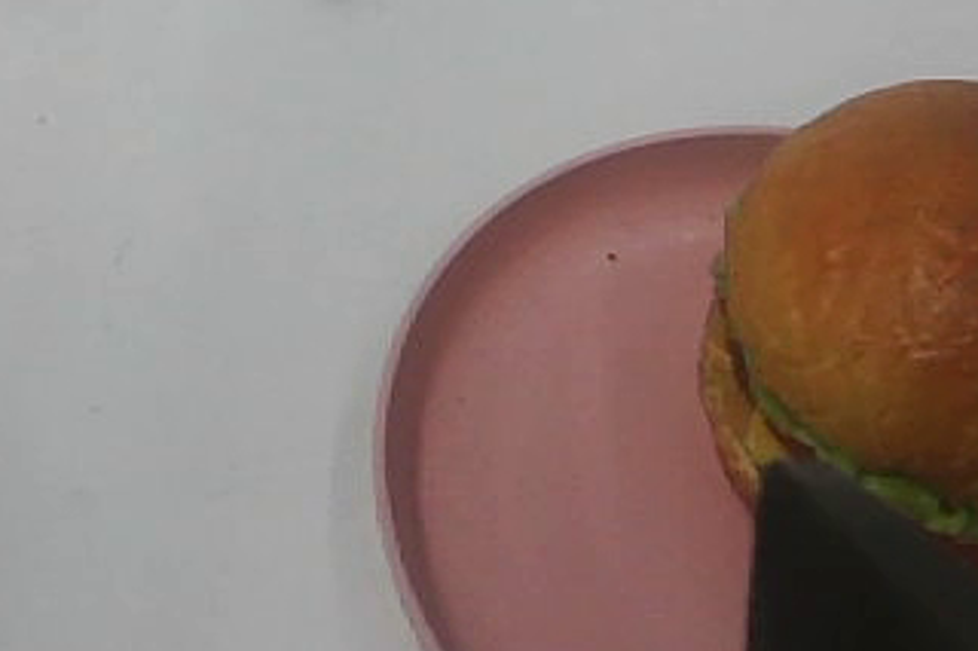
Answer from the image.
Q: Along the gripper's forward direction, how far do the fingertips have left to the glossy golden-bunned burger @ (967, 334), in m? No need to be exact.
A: 0.15m
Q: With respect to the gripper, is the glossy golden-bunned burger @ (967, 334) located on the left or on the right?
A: right
